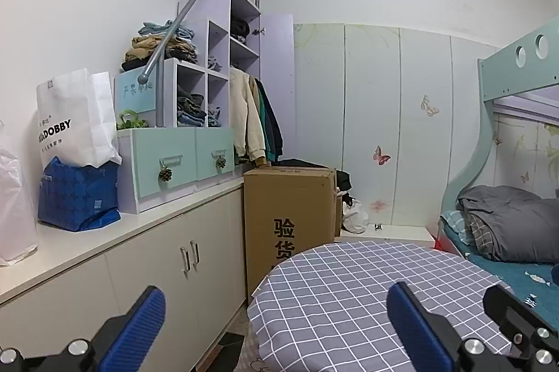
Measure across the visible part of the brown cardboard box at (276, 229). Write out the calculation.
True span ≈ 46.2 cm
Edges: (245, 231), (334, 228)
Span in pixels = √((334 − 245)² + (231 − 228)²) = 89 px
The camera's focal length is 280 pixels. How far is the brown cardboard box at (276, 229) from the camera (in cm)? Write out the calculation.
Distance from the camera = focal length × true span / span in pixels = 280 × 46.2 / 89 = 145.3 cm
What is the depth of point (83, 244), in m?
0.625
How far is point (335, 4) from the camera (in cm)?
169.0
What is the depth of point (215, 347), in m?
1.288
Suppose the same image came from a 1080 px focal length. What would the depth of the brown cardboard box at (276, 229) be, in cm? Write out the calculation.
Distance from the camera = focal length × true span / span in pixels = 1080 × 46.2 / 89 = 560.6 cm
